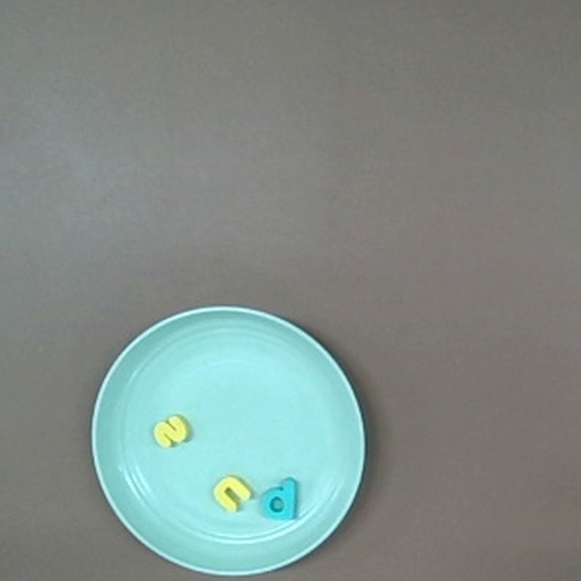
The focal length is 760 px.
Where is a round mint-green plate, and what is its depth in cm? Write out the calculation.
Position in the image: (267, 401)
Opposite edges: (93, 440), (364, 440)
Span in pixels = 364 - 93 = 271 px
Actual span ≈ 19.8 cm
Distance from the camera = focal length * actual span / span in pixels = 760 * 19.8 / 271 = 55.5 cm
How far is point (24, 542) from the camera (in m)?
0.590
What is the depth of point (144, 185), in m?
0.551
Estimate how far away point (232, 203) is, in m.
0.552
